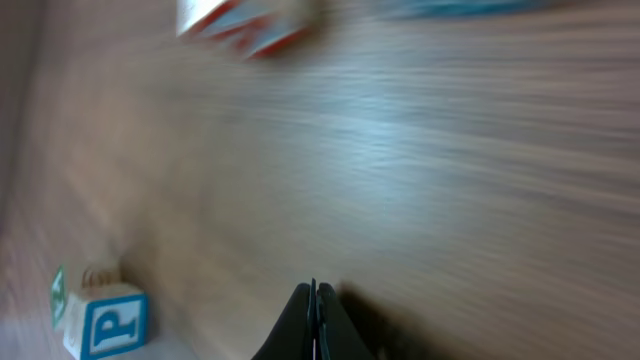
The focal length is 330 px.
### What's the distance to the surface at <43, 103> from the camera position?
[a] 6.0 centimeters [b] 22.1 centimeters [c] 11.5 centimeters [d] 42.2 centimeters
[d]

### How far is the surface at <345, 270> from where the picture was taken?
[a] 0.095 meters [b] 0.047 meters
[a]

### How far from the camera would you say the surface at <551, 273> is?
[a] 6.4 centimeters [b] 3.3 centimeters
[a]

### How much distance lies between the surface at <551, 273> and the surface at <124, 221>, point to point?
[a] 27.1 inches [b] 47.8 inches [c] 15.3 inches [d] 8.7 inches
[d]

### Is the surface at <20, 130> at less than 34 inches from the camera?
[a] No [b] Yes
[b]

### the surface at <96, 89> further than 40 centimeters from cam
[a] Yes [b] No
[b]

